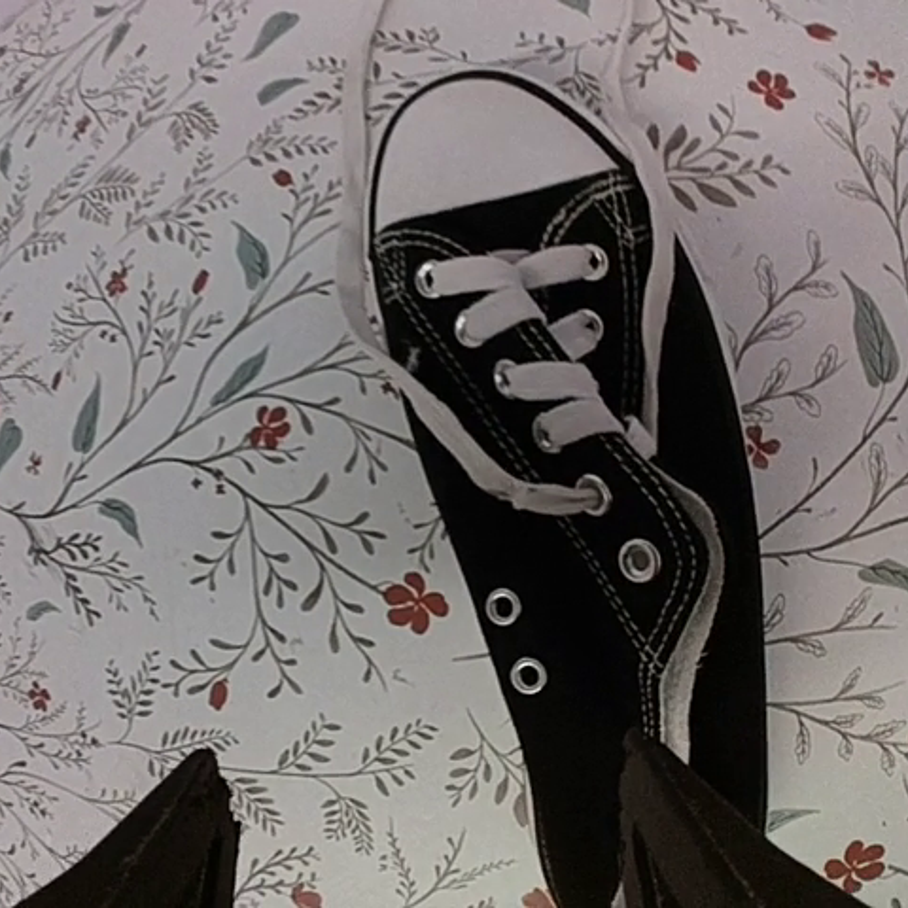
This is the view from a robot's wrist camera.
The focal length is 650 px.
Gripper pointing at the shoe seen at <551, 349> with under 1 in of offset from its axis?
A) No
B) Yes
A)
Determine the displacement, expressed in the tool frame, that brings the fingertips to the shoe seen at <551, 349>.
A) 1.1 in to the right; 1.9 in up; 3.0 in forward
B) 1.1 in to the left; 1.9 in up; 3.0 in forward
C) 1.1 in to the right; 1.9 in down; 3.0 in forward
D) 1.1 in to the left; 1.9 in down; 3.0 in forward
A)
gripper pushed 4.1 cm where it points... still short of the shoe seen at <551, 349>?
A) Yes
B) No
A)
